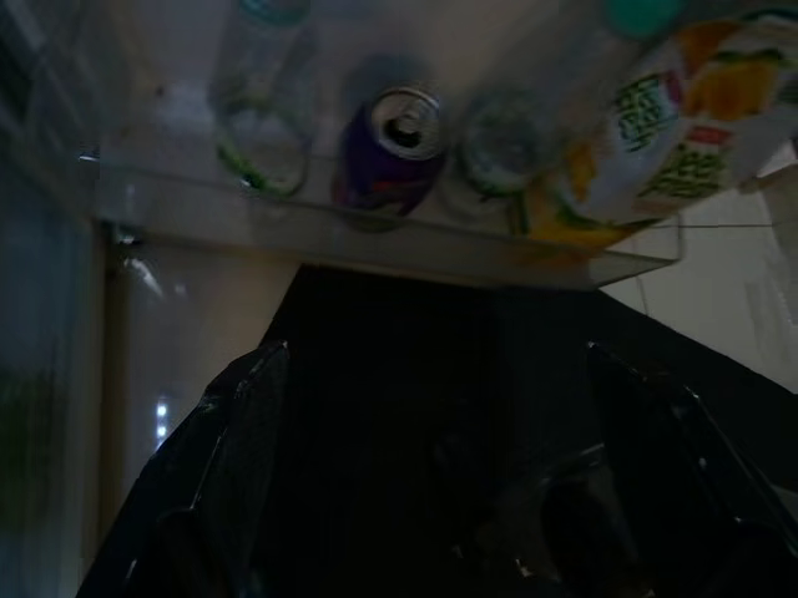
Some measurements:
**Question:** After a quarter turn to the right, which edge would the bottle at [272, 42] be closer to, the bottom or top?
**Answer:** top

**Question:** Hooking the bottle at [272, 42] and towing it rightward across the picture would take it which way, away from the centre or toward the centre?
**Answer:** toward the centre

